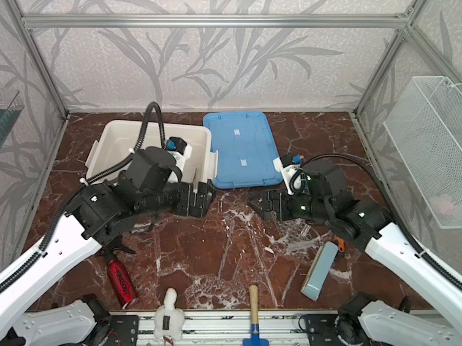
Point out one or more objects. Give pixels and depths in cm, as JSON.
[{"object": "white plastic figurine", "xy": [169, 319], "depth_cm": 73.7}, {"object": "teal grey rectangular box", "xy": [312, 286], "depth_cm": 78.0}]
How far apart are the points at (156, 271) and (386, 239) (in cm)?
57.8
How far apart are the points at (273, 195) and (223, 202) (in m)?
0.32
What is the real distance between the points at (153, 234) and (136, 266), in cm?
10.2
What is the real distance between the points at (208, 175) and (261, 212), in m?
0.21
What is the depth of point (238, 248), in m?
0.89
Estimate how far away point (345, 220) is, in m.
0.54
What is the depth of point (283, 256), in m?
0.88
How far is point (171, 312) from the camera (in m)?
0.75
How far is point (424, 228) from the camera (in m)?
0.94
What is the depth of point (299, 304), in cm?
79.8
